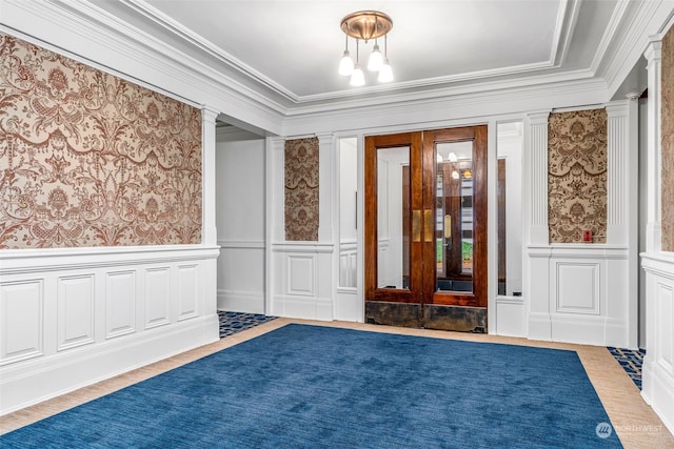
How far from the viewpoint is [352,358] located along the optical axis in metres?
3.98

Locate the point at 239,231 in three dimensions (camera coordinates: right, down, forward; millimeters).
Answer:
(-1388, 105, 6336)

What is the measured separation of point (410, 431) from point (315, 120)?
429cm

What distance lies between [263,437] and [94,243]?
2.04m

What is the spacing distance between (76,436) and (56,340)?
0.91 metres

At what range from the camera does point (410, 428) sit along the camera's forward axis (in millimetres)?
2574

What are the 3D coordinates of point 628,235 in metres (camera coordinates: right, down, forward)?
(2.93, 0.11, 4.47)

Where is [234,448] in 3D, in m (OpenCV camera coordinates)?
(-0.54, 1.18, 2.34)

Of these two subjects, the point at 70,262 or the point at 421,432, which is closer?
the point at 421,432

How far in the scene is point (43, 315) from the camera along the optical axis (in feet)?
9.98

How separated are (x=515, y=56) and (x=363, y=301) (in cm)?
322

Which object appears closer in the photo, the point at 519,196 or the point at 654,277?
the point at 654,277

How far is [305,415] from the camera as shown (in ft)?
8.96

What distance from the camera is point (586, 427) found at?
259cm

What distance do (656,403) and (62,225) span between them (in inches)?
164

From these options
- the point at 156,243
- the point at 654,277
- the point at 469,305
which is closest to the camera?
the point at 654,277

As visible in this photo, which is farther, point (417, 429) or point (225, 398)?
point (225, 398)

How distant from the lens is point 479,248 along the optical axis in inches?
200

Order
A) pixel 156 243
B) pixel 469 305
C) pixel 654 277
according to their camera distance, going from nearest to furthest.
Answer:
1. pixel 654 277
2. pixel 156 243
3. pixel 469 305

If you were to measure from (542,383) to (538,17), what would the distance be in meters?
2.83

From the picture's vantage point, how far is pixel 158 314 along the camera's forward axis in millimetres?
4023

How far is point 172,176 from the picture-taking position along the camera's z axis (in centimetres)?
420

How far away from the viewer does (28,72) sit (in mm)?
2967
